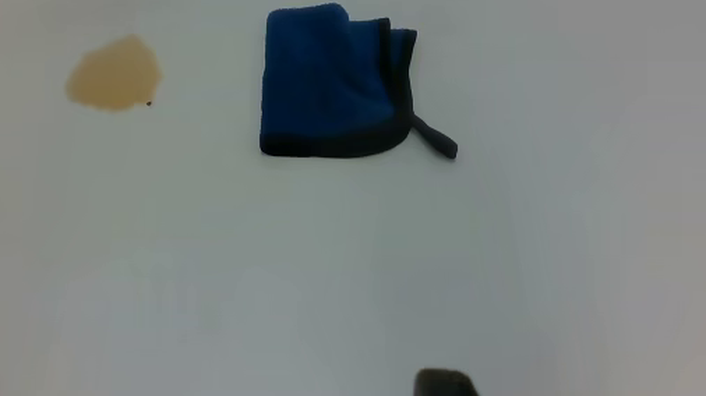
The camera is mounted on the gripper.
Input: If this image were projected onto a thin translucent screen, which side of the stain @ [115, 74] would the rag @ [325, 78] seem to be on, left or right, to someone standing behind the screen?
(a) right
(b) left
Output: (b) left
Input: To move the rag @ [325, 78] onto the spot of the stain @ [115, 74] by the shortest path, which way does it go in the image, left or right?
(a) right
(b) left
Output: (b) left
